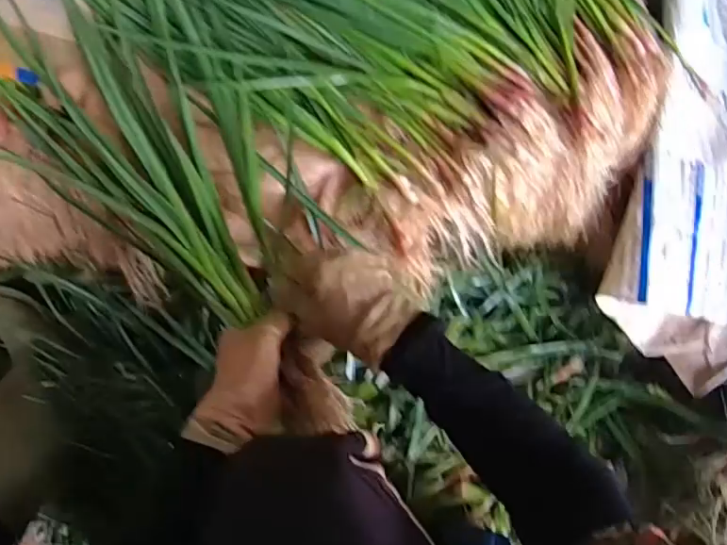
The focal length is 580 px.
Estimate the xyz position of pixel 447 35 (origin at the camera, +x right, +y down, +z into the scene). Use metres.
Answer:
(0.102, -0.244, 0.586)

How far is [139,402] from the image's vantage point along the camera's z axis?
61.3 centimetres

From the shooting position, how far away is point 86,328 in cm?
68.2

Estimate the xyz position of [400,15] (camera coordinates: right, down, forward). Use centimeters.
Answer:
(5.1, -26.8, 57.9)

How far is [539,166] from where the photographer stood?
602 mm

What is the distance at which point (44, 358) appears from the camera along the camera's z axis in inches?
25.15

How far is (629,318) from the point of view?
697 mm

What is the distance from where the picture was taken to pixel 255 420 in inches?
16.99

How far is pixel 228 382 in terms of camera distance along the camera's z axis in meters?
0.435

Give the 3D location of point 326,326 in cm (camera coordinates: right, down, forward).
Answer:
(-2.8, 4.2, 46.5)

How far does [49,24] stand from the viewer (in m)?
0.551

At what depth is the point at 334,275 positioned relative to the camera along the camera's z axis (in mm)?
461
